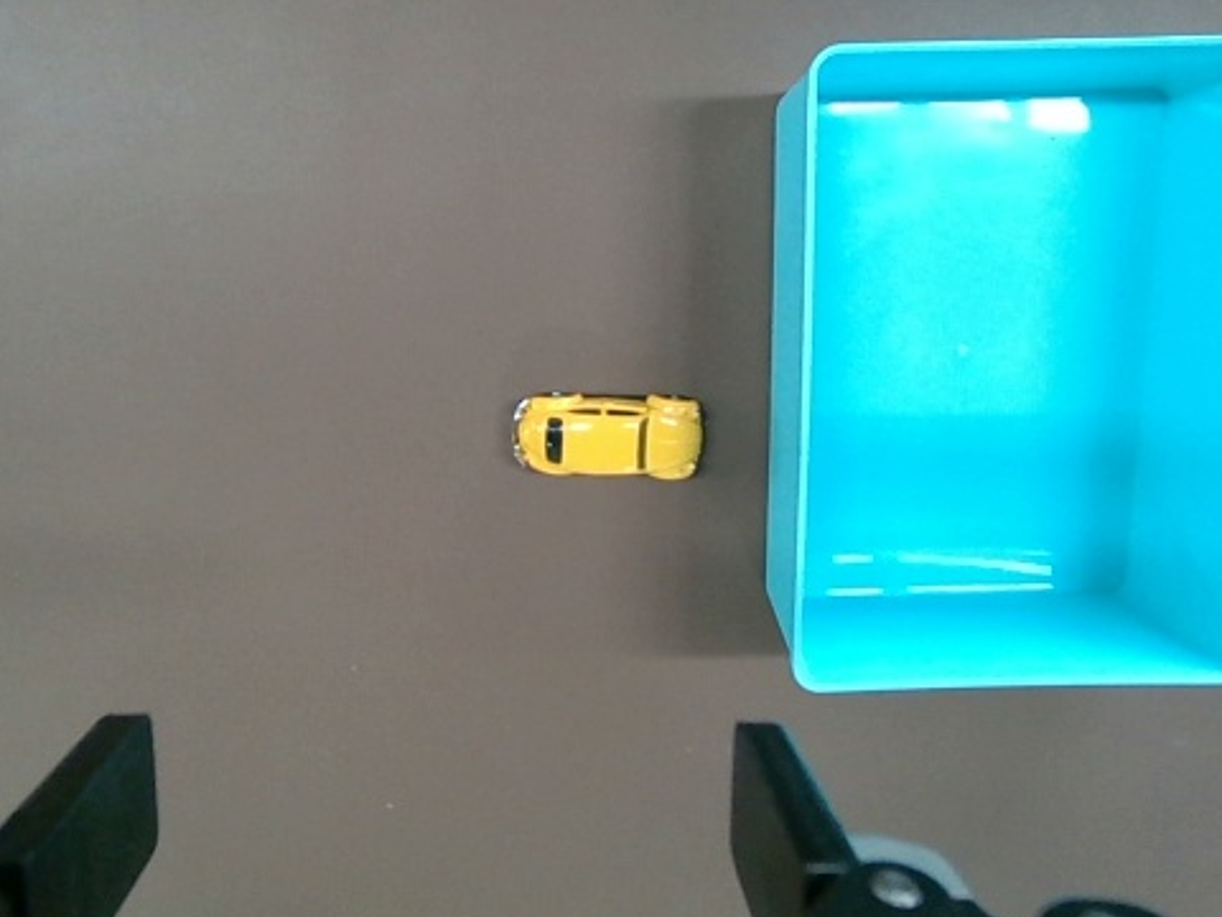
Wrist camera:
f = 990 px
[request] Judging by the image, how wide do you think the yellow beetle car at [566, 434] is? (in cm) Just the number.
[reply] 4.3
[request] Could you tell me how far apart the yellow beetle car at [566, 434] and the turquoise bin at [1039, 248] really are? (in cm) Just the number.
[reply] 29.3
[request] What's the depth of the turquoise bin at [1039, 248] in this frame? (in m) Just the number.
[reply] 0.563
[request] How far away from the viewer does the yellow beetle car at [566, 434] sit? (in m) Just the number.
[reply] 0.551
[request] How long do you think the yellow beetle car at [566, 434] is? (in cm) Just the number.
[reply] 10.5
